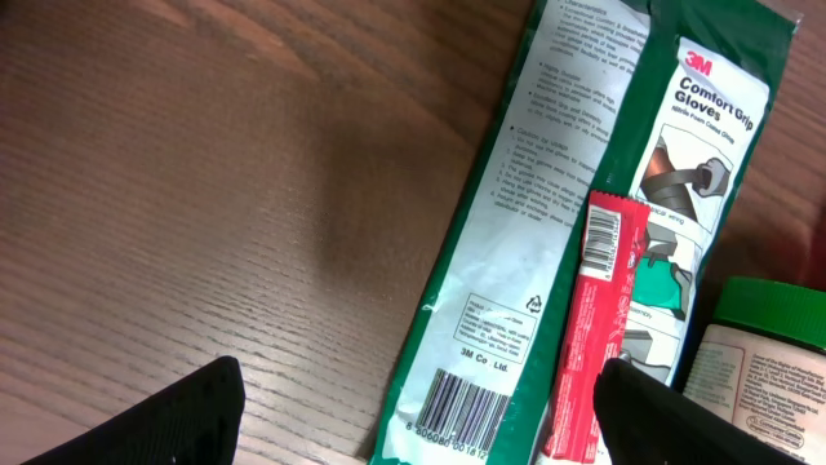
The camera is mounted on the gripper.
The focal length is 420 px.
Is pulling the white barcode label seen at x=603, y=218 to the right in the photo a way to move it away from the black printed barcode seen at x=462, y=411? Yes.
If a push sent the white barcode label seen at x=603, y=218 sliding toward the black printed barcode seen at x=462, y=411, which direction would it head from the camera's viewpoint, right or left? Left.
